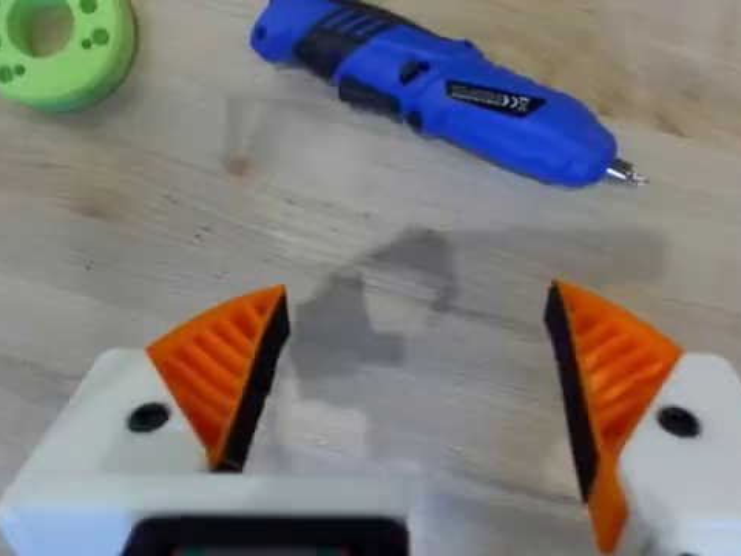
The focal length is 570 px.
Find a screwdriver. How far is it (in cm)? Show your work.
Pixel: (428, 93)
Edge pixels: (435, 137), (472, 46)
Size in pixels = sqrt((472 - 435)**2 + (137 - 46)**2) = 98 px
Physical size ~ 5.1 cm
Distance = focal length * physical size / size in pixels = 570 * 5.1 / 98 = 29.7 cm
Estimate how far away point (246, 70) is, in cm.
33.4
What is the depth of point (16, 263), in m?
0.334
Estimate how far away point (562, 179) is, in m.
0.296
